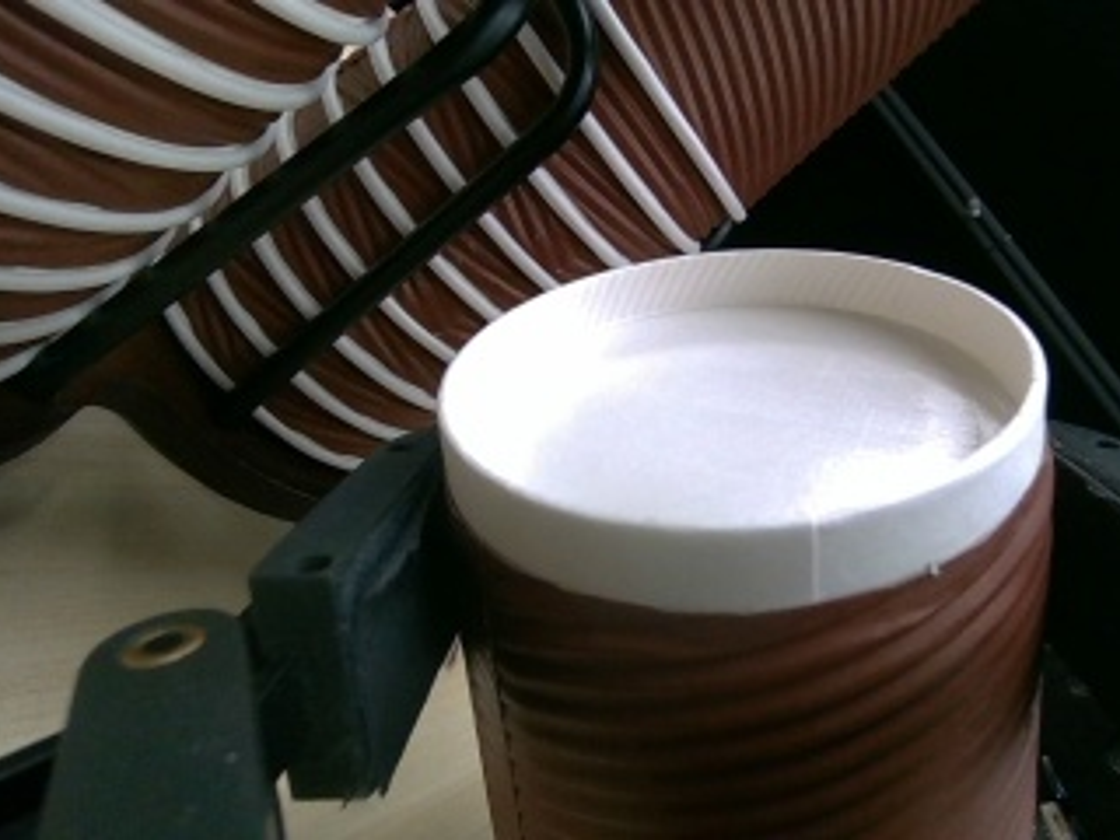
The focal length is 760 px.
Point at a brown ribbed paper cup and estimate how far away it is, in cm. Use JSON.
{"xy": [747, 453], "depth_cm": 7.6}
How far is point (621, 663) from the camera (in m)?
0.065
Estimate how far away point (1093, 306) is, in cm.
105.1
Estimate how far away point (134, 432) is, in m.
0.164
